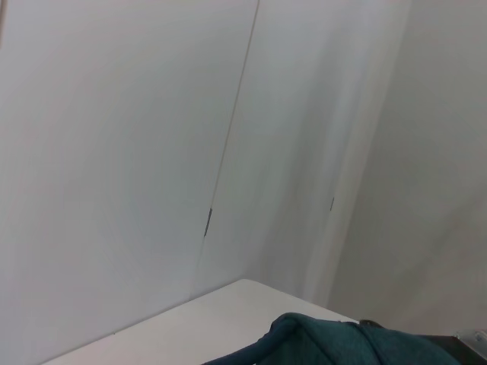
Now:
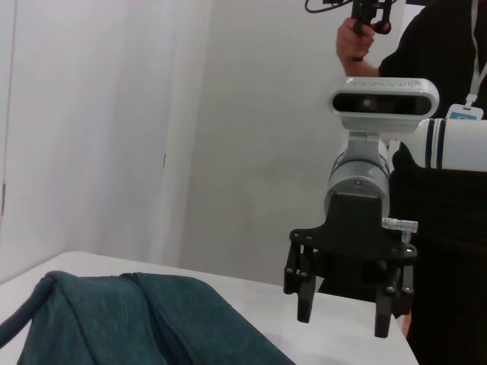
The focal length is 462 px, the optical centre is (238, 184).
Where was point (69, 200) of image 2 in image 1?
[253, 231]
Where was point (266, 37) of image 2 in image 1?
[453, 90]
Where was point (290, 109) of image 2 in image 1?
[472, 167]
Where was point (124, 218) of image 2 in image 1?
[290, 256]
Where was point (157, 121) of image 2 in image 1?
[332, 165]
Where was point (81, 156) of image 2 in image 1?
[268, 192]
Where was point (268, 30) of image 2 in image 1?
[457, 82]
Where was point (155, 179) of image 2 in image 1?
[321, 222]
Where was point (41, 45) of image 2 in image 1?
[258, 91]
